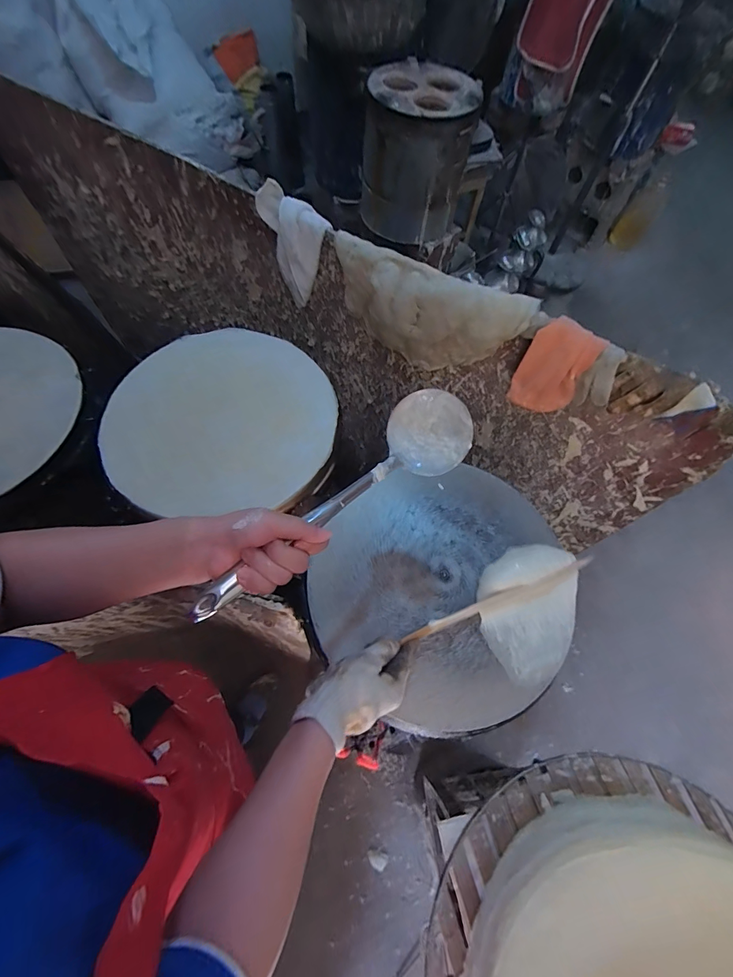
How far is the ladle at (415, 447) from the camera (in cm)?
39.4
